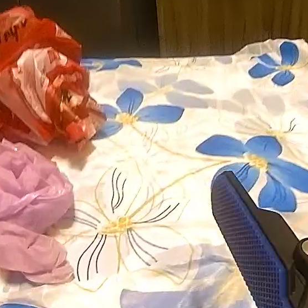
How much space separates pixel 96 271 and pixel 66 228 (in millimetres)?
38

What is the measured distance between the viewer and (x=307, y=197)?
0.711 feet

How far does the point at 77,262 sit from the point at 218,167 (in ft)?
0.39

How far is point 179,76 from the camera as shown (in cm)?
38.5

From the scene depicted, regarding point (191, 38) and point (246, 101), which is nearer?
point (246, 101)

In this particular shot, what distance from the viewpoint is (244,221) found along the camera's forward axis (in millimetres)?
99

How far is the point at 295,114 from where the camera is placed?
327 millimetres

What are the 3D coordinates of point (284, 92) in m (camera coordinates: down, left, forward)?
(-0.064, -0.151, 0.367)

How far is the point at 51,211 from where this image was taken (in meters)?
0.18

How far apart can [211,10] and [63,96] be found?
0.69 m

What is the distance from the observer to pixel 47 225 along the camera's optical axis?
0.19m

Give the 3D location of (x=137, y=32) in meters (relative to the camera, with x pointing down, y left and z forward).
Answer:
(-0.319, 0.040, 0.861)

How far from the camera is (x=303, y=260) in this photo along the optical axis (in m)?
0.08

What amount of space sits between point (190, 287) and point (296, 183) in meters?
0.11

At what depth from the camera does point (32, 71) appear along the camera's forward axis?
9.10 inches

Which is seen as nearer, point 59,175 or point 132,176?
point 59,175
